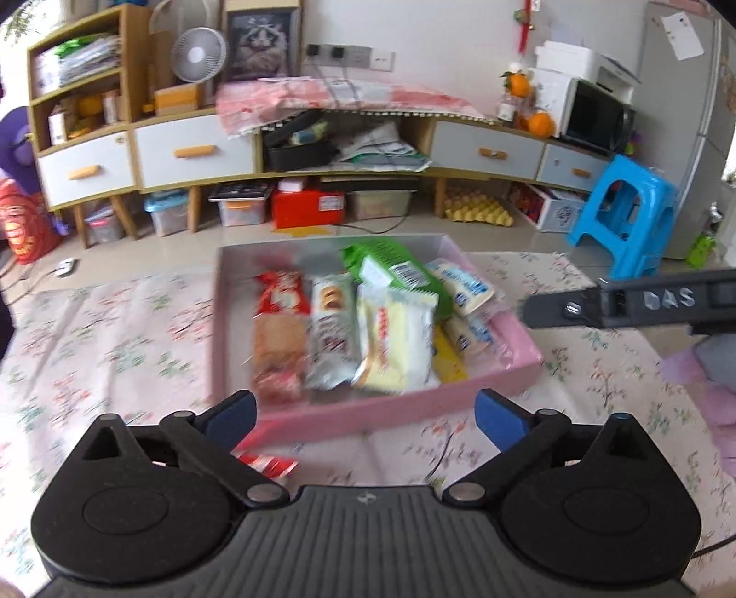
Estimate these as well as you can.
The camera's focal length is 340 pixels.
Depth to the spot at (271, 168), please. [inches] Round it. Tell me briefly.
Estimated at 37 in.
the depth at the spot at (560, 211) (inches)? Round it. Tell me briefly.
Roughly 49 in.
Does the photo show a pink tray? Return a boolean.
True
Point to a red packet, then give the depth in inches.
(269, 462), 8 in
